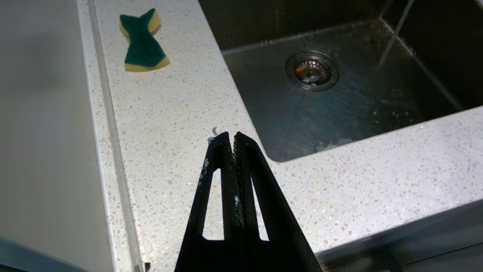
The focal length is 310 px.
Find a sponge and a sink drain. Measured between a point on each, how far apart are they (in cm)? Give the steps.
Sponge: at (146, 57), depth: about 37.8 cm
Sink drain: at (311, 69), depth: about 67.6 cm
Offset across the image: about 31.0 cm
Depth offset = 67.6 - 37.8 = 29.8 cm
Distance = sqrt(offset across the image^2 + depth offset^2) = sqrt(31.0^2 + 29.8^2) = 43.0 cm
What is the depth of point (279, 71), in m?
0.682
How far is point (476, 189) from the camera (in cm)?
31.2
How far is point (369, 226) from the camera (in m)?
0.292
